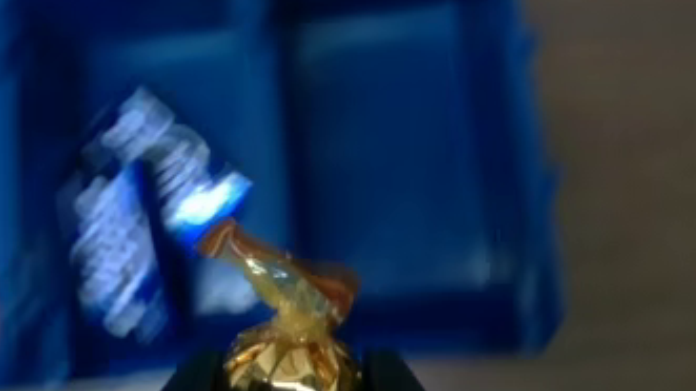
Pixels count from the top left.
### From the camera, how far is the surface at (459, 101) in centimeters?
About 33.0 cm

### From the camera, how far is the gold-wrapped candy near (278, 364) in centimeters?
About 8.5 cm

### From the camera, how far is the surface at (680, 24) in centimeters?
About 33.8 cm

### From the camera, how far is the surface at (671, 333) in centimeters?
About 32.3 cm

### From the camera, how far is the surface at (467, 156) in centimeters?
About 32.8 cm

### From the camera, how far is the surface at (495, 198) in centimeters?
About 30.2 cm

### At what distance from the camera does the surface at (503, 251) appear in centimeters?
About 30.4 cm

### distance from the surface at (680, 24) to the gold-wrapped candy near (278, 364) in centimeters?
About 32.2 cm

